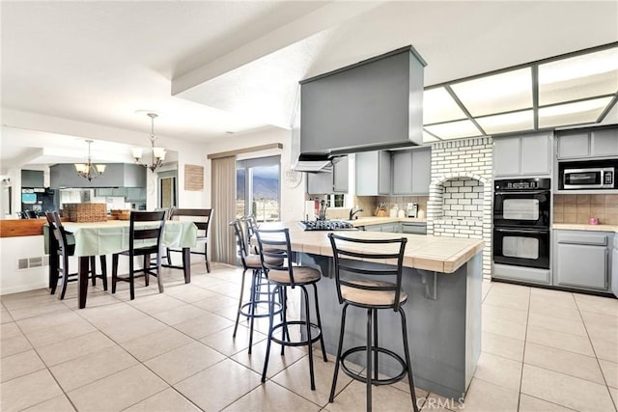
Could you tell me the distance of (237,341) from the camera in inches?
96.9

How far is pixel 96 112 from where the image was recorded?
3828 mm

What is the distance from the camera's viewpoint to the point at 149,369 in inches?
80.7

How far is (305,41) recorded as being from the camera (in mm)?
1840

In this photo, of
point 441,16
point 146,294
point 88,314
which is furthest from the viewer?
point 146,294

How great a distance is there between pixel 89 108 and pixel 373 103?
3612 mm

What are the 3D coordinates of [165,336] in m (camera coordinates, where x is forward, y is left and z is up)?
(2.56, 1.26, -1.14)

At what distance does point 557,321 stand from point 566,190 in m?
2.07

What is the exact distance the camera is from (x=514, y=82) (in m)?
2.48

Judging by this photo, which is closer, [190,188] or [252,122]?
[252,122]

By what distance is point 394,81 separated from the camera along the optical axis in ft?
6.64

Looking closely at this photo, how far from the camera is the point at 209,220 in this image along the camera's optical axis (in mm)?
4742

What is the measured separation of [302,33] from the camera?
1.80 metres

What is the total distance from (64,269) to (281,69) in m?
3.41

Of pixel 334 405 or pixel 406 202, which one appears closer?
pixel 334 405

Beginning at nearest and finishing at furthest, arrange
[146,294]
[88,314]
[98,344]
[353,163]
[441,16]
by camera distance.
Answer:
[441,16] < [98,344] < [88,314] < [146,294] < [353,163]

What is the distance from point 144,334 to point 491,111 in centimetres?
417

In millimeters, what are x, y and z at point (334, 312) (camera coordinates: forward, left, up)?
(2271, -199, -828)

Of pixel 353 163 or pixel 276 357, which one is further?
pixel 353 163

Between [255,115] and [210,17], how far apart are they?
145 centimetres

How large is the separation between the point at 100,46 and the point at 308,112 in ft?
5.39

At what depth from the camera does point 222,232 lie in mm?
5547

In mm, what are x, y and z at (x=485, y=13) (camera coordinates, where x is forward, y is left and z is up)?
(1608, -973, 1061)
